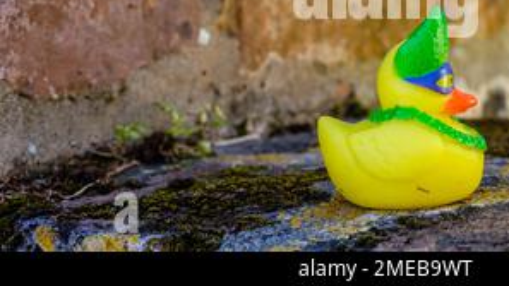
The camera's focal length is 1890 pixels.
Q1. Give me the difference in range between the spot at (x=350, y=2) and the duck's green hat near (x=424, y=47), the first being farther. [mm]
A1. 145

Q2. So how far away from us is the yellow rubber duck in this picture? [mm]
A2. 528

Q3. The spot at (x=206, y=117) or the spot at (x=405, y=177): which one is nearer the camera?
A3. spot at (x=405, y=177)

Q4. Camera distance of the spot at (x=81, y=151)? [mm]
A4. 587

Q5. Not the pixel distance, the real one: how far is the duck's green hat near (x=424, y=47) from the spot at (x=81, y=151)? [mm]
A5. 122

